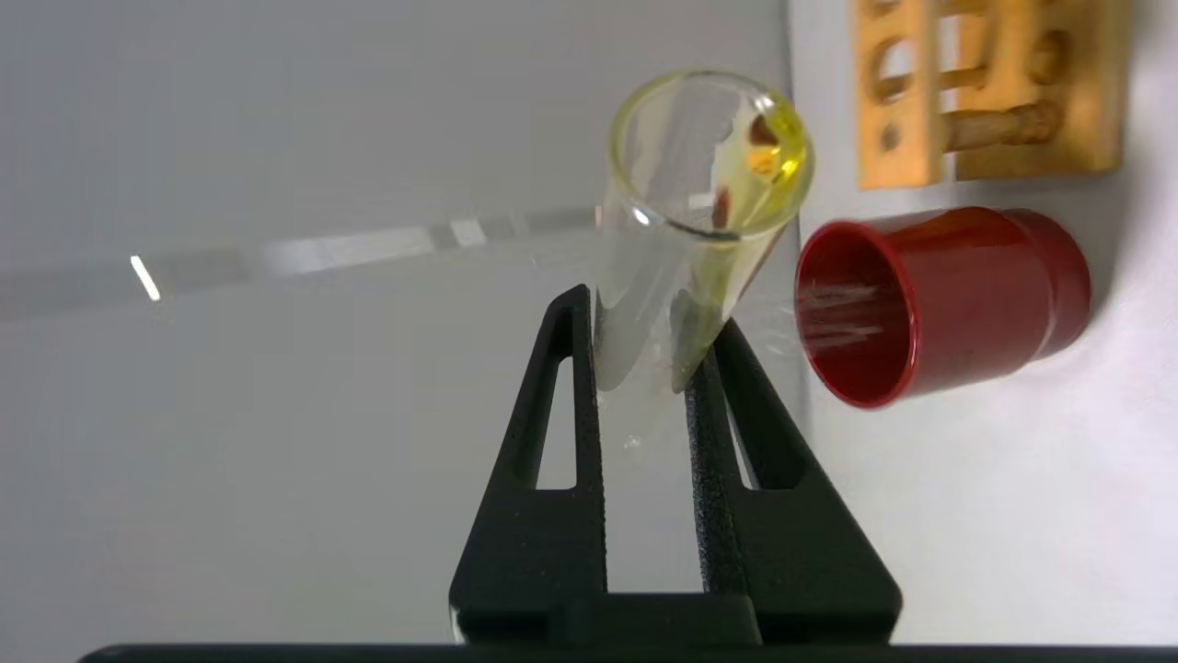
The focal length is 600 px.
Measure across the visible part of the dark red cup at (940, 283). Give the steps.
Actual size ≈ 7.1 cm
Endpoints: (933, 212), (952, 386)
Apparent size = √((952 − 933)² + (386 − 212)²) = 175 px
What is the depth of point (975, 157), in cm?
26.2
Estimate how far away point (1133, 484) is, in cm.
23.6
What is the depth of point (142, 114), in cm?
34.3
